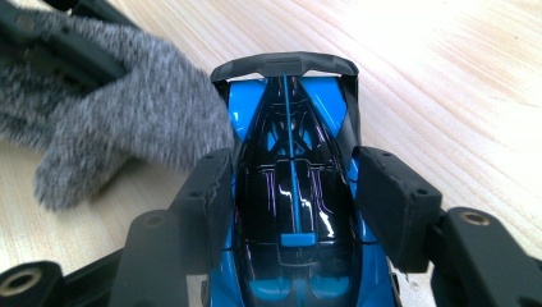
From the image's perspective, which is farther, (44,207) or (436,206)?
(44,207)

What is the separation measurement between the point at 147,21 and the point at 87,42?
0.376ft

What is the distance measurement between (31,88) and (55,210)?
0.191 feet

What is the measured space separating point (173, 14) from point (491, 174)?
0.23 metres

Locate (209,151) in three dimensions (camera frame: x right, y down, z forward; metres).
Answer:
(-0.022, -0.001, 0.100)

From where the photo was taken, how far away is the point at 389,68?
0.17 m

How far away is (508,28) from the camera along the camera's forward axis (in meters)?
0.18

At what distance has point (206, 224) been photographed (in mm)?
67

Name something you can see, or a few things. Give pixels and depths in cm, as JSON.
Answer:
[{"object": "blue-and-black toy racing car", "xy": [294, 211], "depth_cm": 8.4}]

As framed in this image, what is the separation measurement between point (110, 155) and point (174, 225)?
7.5 cm

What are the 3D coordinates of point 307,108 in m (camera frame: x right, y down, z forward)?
(0.014, -0.017, 0.104)

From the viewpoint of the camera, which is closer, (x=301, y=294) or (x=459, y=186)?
(x=301, y=294)

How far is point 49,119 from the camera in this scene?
0.12 metres

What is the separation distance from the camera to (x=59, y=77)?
0.11 m

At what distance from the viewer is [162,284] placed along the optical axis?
47 millimetres

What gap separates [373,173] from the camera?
81 mm

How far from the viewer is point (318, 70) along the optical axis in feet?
0.39

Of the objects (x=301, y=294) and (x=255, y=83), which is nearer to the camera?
(x=301, y=294)
